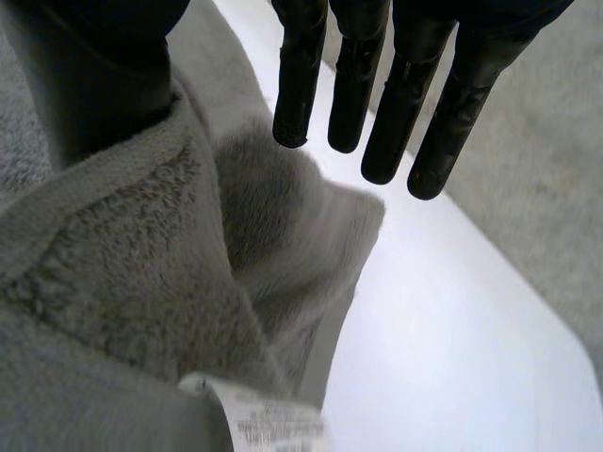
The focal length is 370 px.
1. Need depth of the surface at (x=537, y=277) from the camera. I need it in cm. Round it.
About 58 centimeters.
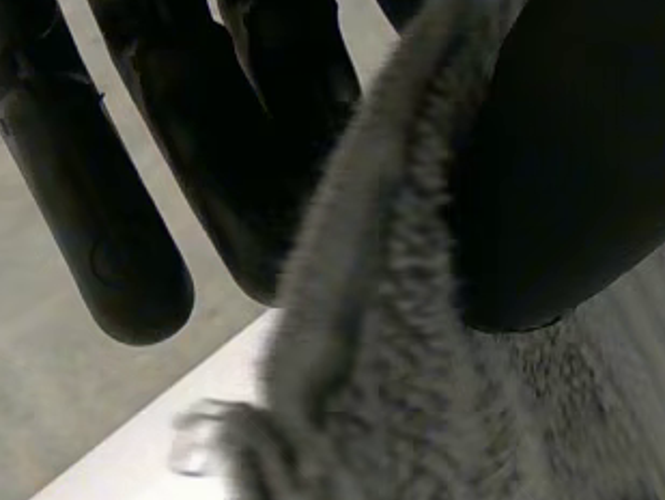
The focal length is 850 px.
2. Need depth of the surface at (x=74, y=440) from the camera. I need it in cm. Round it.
About 73 centimeters.
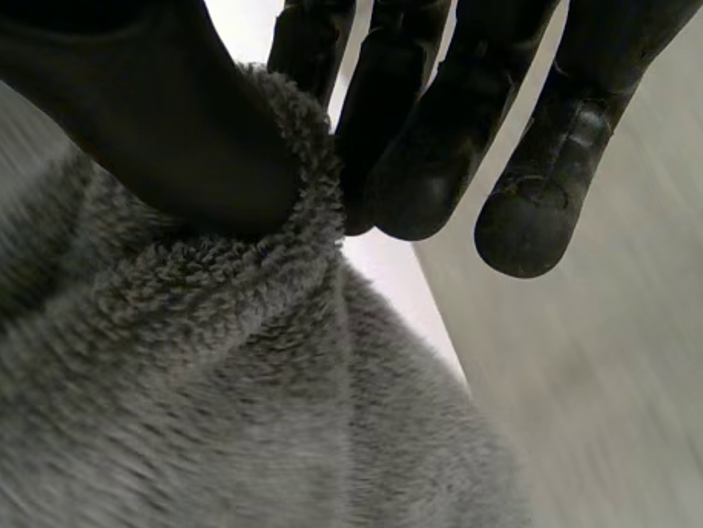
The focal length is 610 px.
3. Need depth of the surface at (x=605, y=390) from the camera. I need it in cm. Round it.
About 58 centimeters.
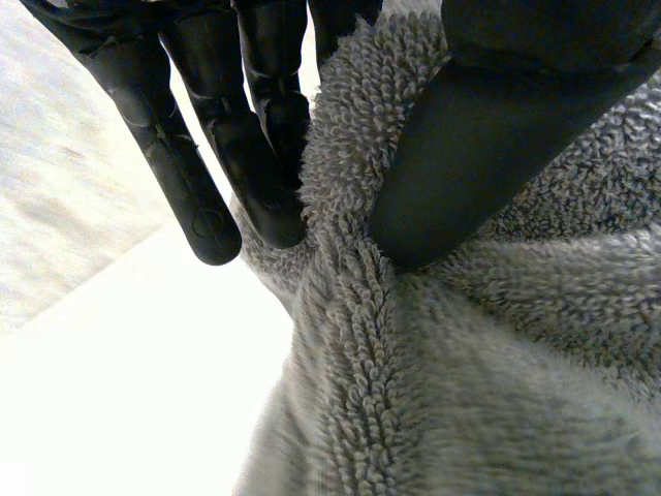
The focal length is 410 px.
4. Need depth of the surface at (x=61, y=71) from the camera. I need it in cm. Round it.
About 50 centimeters.
